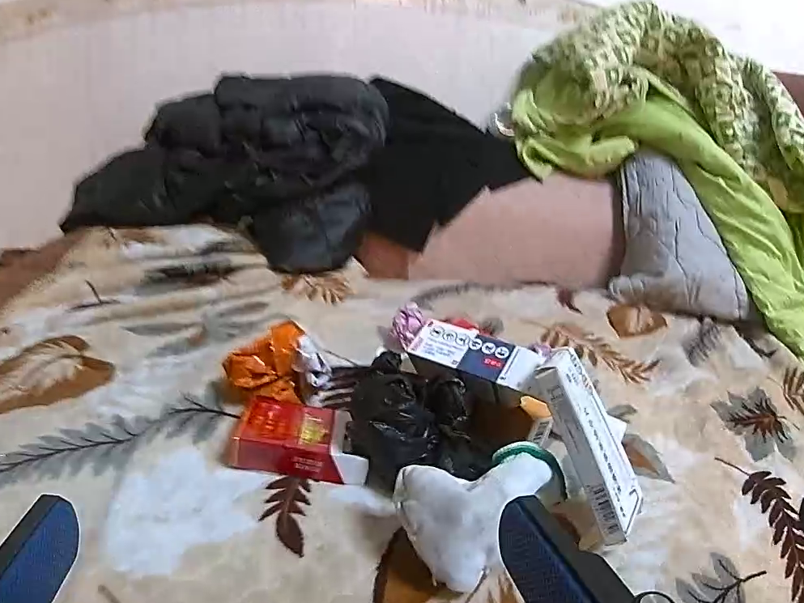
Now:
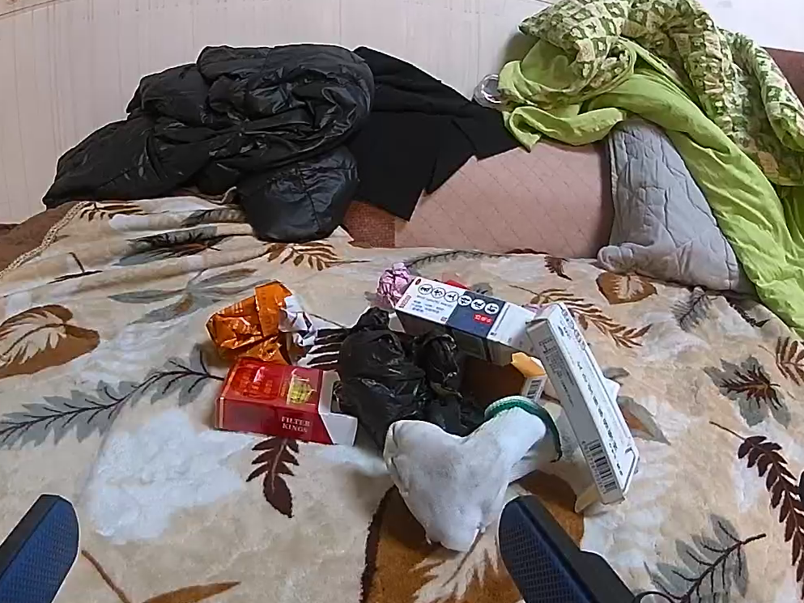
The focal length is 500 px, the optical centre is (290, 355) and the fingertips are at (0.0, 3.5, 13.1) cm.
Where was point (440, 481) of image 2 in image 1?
[447, 526]
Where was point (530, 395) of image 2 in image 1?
[537, 438]
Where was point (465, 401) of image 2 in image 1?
[474, 445]
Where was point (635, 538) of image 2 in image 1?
[636, 577]
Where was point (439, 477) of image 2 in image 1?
[446, 522]
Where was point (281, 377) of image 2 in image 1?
[294, 417]
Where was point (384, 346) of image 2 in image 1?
[396, 391]
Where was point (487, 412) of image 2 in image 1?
[494, 457]
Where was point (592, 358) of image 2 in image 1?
[598, 401]
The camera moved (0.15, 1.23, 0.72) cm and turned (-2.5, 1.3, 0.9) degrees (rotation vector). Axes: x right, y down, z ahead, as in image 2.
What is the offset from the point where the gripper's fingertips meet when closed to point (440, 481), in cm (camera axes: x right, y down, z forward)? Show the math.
In image 1: (447, 526)
Lens distortion: too large to triangulate
Depth: about 21.2 cm
Right of the camera: about 6.8 cm
Down from the camera: about 5.6 cm
Offset = (right, down, depth) - fingertips = (6.8, 5.6, 21.2) - (0.0, 3.5, 13.1) = (6.8, 2.1, 8.1) cm
Is that point where the fingertips would close? no
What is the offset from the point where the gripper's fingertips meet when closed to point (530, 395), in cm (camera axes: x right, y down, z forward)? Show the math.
In image 1: (537, 438)
Lens distortion: too large to triangulate
Depth: about 30.6 cm
Right of the camera: about 16.1 cm
Down from the camera: about 2.7 cm
Offset = (right, down, depth) - fingertips = (16.1, 2.7, 30.6) - (0.0, 3.5, 13.1) = (16.1, -0.8, 17.5) cm
Is that point where the fingertips would close? no
